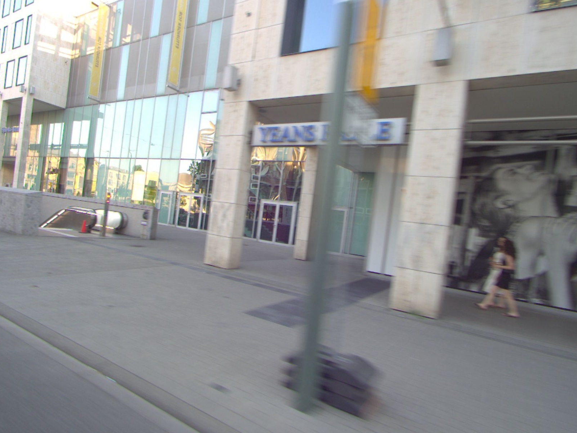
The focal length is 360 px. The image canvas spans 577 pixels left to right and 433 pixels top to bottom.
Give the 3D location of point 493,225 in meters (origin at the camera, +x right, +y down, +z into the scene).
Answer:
(5.09, 0.23, 9.16)

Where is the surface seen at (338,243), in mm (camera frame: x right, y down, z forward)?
(411, 215, 2982)

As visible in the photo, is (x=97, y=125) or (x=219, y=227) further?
(x=97, y=125)

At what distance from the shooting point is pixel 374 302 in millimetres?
7368

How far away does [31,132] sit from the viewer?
36234mm

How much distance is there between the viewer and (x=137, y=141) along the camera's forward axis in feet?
88.8

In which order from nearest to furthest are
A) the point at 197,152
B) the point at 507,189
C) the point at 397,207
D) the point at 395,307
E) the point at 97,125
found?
the point at 395,307, the point at 507,189, the point at 397,207, the point at 197,152, the point at 97,125

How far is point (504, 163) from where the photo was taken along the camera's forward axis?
29.9ft

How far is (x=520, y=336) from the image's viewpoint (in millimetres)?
6231

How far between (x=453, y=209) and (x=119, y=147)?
2770cm

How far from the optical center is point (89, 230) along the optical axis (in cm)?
1474

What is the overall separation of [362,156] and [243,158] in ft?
20.8

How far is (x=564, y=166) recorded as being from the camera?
338 inches

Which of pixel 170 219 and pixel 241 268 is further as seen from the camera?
pixel 170 219

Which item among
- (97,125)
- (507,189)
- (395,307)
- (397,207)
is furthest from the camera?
(97,125)

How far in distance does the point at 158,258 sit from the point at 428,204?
708 centimetres

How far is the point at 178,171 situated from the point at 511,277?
21235 millimetres

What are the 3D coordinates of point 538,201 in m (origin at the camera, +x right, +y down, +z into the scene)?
(5.90, -0.34, 8.78)

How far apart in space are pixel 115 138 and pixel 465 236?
27645 mm

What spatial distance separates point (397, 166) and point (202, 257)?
6467 millimetres

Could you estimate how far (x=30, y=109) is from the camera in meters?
30.4

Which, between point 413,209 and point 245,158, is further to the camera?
point 245,158

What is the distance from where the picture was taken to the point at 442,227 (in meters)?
6.69
